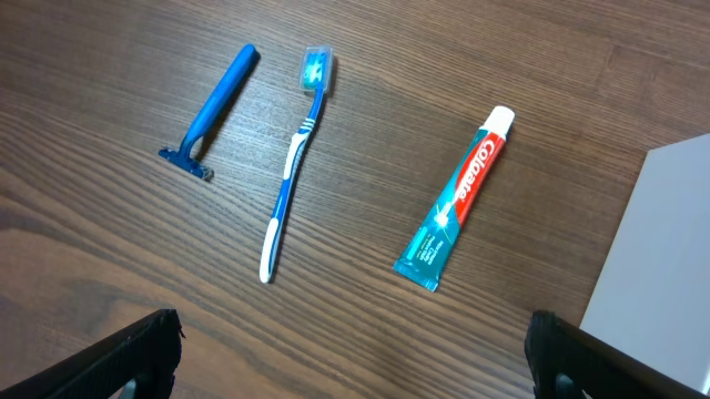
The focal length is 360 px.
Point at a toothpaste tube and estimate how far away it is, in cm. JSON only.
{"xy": [419, 264], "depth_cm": 26.4}
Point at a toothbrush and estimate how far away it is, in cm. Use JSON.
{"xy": [316, 65], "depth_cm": 27.2}
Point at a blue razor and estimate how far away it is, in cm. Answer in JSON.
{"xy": [175, 155], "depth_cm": 27.7}
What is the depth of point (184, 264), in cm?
28.2
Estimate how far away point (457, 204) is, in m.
0.258
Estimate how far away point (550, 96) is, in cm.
28.0
